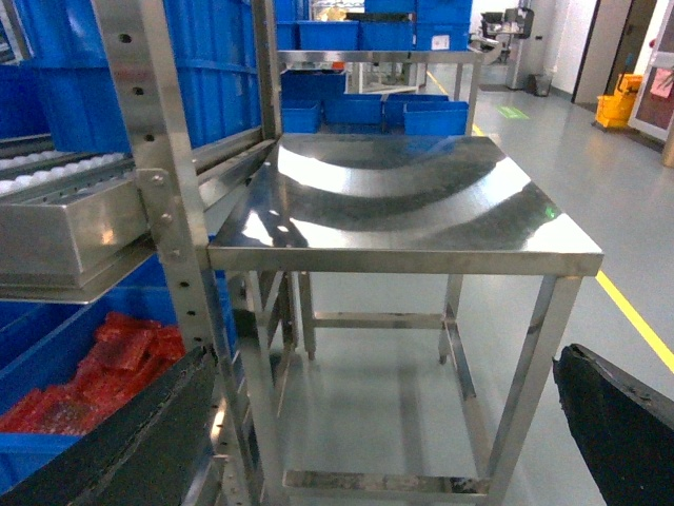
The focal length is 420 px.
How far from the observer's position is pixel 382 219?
0.660m

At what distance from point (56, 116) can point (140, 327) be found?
0.492 meters

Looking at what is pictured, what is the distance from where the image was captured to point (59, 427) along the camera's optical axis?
2.436 feet

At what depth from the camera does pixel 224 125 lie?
0.946 m

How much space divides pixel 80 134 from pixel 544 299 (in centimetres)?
90.9

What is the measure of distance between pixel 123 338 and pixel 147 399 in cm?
104.1

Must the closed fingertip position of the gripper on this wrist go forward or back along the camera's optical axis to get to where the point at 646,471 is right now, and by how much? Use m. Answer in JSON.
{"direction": "back", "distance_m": 0.025}

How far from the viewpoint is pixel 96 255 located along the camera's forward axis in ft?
1.377

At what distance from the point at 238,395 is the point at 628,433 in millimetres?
755

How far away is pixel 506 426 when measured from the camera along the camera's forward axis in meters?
0.790

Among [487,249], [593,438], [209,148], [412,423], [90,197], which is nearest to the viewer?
[593,438]

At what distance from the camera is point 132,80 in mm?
436

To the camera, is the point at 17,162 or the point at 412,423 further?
the point at 412,423

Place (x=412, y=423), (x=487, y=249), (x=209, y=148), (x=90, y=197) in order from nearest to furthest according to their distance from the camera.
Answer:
(x=90, y=197)
(x=487, y=249)
(x=209, y=148)
(x=412, y=423)

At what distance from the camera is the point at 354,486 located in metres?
0.910

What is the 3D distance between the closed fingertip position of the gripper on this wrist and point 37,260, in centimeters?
41.7

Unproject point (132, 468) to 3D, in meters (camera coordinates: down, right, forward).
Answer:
(0.032, -0.032, 0.065)

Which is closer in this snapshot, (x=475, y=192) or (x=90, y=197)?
(x=90, y=197)

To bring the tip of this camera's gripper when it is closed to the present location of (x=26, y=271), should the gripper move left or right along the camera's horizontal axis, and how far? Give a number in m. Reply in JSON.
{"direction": "left", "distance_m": 0.309}

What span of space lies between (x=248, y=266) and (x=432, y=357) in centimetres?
108.6

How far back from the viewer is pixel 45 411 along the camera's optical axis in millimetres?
760

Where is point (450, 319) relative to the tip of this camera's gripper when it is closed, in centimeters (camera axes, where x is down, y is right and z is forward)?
(16.3, 33.9, 127.6)

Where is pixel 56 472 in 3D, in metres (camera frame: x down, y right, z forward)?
(0.030, -0.041, 0.060)

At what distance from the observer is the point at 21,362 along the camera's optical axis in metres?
0.803

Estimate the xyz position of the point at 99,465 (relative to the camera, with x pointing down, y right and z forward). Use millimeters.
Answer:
(30, -36, 62)

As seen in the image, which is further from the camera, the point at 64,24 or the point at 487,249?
the point at 64,24

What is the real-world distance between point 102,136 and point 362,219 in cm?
57.1
